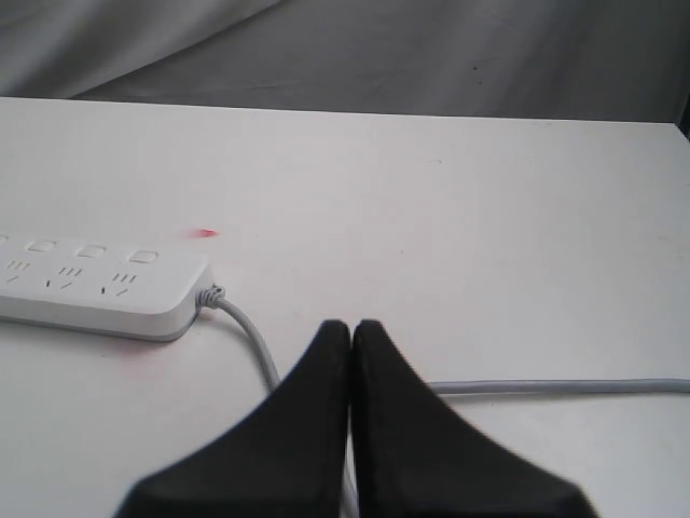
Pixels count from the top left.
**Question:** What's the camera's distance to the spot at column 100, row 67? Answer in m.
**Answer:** 1.226

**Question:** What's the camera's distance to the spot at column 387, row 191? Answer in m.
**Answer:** 0.519

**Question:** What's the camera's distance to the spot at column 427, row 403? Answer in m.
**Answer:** 0.081

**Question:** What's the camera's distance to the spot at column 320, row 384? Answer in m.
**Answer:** 0.086

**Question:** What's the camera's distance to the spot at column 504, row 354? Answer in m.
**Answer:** 0.346

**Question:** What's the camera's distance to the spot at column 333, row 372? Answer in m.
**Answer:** 0.091

